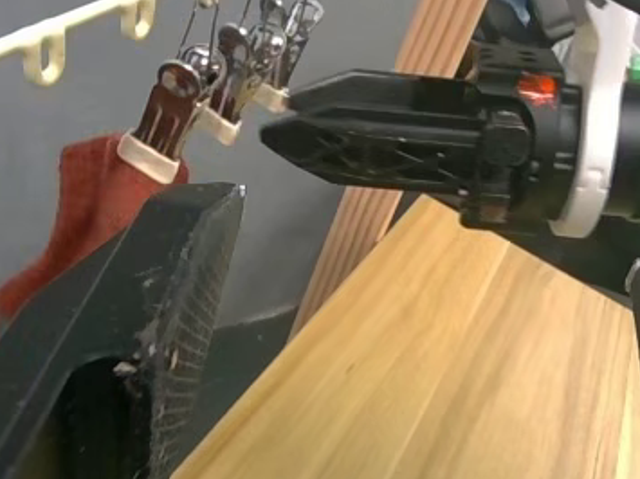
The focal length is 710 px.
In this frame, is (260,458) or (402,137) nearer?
(402,137)

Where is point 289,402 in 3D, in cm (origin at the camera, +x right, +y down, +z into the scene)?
(-2.0, 10.8, 47.9)

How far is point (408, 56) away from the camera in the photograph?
542 mm

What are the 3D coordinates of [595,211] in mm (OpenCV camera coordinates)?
(91, -9, 229)

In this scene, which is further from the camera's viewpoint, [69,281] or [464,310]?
[464,310]

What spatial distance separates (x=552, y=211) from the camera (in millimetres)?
235

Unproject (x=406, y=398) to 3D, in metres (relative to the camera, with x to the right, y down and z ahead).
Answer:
(0.059, 0.110, 0.489)

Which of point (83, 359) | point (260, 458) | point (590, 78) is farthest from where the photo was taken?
point (260, 458)

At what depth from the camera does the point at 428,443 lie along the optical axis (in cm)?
46.2

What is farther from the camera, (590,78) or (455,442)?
(455,442)

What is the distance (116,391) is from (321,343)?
462 mm

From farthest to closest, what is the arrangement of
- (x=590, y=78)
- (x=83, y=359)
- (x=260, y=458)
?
(x=260, y=458) → (x=590, y=78) → (x=83, y=359)

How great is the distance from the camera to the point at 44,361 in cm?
6.5

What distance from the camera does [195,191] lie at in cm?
9.2

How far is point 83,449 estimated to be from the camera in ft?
0.22

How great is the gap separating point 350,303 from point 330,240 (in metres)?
0.09

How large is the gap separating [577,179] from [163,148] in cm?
13.3

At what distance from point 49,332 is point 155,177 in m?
0.17

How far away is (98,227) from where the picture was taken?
250 mm

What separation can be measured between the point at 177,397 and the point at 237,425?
399 mm

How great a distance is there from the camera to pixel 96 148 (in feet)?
0.79

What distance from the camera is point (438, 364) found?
1.693 ft

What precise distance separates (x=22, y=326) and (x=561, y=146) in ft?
0.63
